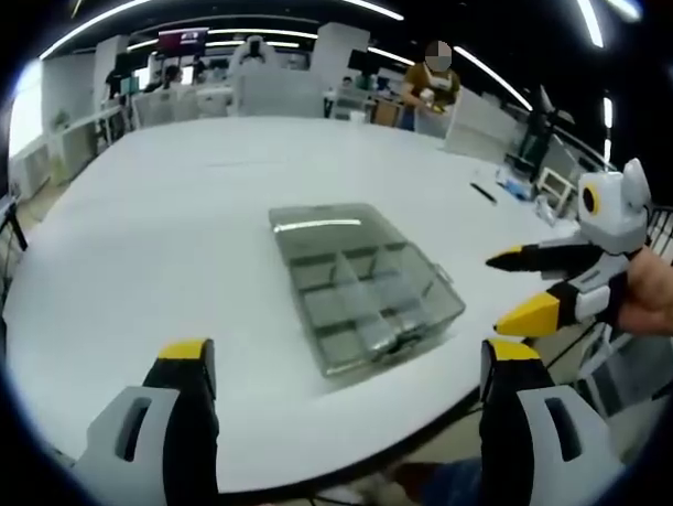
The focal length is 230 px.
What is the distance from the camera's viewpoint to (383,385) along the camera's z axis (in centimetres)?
19.6

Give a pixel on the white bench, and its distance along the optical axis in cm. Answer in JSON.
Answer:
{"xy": [148, 240], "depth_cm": 26.7}

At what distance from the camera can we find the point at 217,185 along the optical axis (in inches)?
16.03

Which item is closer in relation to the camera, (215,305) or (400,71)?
(215,305)

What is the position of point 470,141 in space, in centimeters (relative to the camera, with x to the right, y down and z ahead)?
(76.3, -62.8, 106.4)

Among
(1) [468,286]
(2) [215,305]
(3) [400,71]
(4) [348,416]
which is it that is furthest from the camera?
(3) [400,71]

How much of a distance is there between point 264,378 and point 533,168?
229.0cm

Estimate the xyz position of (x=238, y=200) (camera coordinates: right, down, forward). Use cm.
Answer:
(-17.3, -9.1, 38.0)

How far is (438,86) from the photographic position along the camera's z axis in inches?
46.38

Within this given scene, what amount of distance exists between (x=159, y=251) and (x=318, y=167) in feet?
1.328

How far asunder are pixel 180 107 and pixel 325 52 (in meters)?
3.399

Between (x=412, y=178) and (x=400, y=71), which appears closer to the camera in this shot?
(x=412, y=178)

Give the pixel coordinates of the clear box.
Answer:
(364, 287)

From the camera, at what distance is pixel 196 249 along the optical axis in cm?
27.8

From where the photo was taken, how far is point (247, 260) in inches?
11.16

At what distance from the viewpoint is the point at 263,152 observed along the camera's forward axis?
0.566 meters

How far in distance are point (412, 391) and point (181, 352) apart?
20.3 centimetres

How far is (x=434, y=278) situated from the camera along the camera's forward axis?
26.2cm

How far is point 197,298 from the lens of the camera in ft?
0.745
